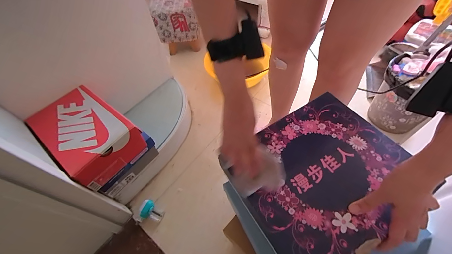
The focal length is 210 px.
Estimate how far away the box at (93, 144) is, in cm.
67.3
